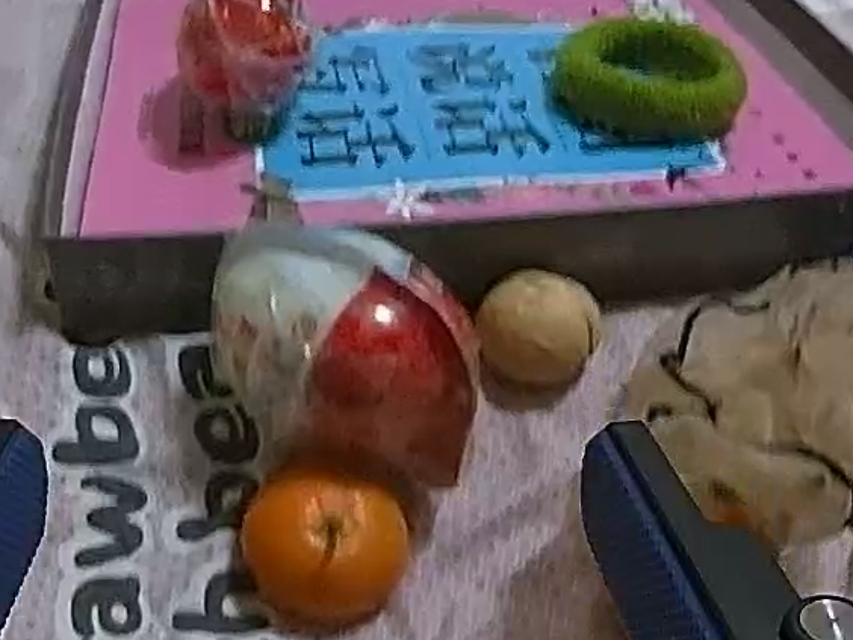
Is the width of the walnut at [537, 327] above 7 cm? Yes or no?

no

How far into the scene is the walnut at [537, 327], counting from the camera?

23.8 cm

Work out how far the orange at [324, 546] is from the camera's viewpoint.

19.3 cm

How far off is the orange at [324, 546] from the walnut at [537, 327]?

8.3 cm

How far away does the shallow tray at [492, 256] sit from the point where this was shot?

25.7 cm

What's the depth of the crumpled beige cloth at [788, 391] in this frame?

17.3 cm

